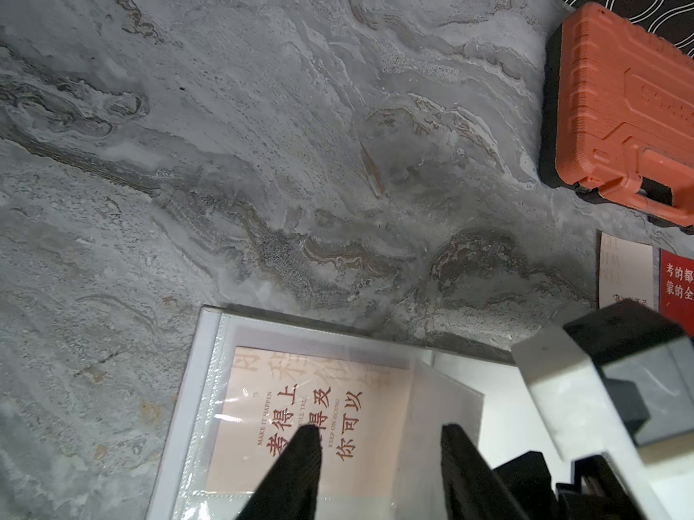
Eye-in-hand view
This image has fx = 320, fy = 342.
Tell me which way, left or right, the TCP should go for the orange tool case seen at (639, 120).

right

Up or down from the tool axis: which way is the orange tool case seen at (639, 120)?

up

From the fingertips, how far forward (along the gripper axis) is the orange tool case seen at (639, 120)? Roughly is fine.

31 cm

